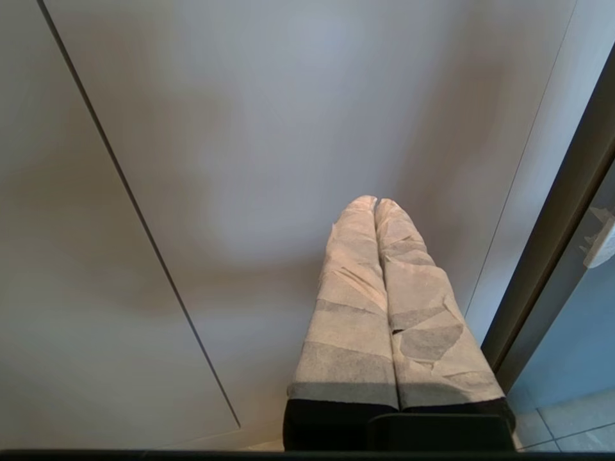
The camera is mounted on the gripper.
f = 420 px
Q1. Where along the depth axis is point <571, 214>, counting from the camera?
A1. The distance from the camera to point <571, 214> is 565 millimetres.

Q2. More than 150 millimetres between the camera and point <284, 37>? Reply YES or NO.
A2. YES

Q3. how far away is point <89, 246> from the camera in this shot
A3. Looking through the camera, point <89, 246> is about 457 millimetres away.

